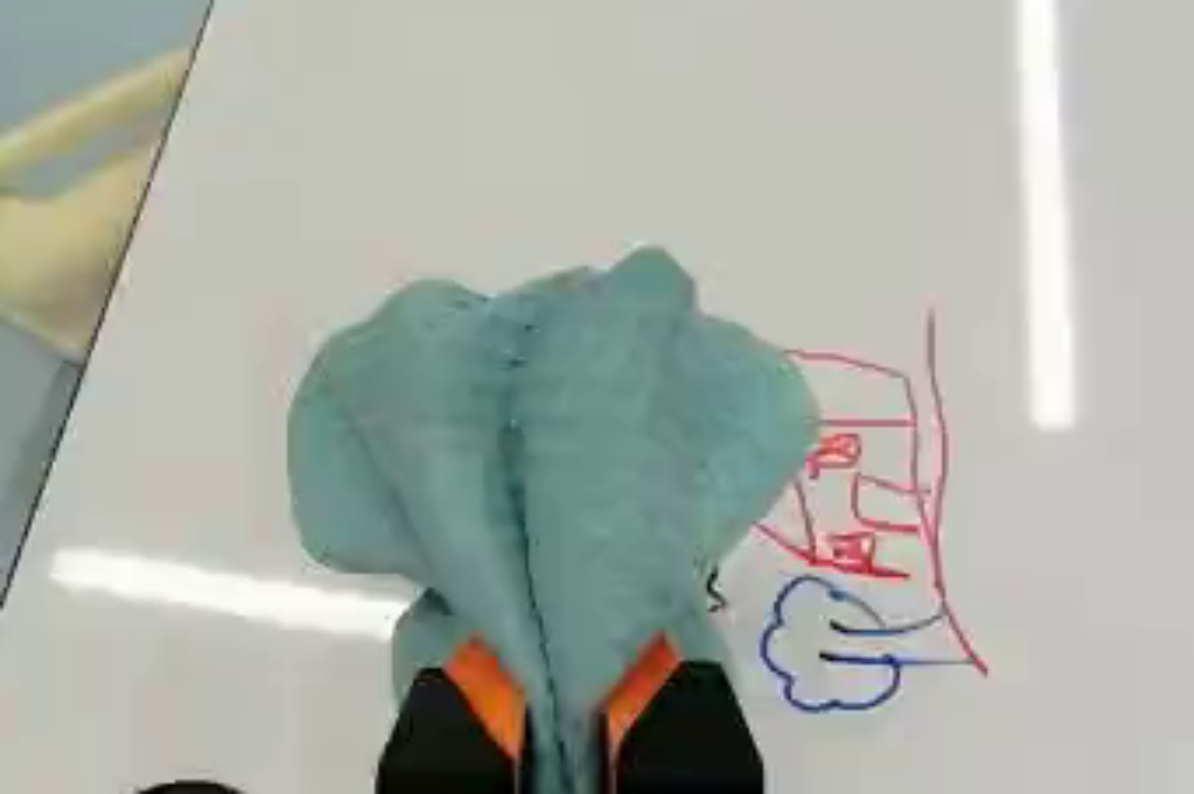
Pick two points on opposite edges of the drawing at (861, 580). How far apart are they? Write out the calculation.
True size ≈ 14.7 cm
Endpoints: (829, 355), (880, 705)
Size in pixels = √((880 − 829)² + (705 − 355)²) = 354 px
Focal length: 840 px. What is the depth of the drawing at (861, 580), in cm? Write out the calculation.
Depth = focal length × true size / size in pixels = 840 × 14.7 / 354 = 34.9 cm
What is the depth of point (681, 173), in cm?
39.8
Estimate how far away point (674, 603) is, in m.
0.17
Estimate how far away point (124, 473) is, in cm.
34.3
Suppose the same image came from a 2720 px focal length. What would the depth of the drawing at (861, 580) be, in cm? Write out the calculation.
Depth = focal length × true size / size in pixels = 2720 × 14.7 / 354 = 112.9 cm
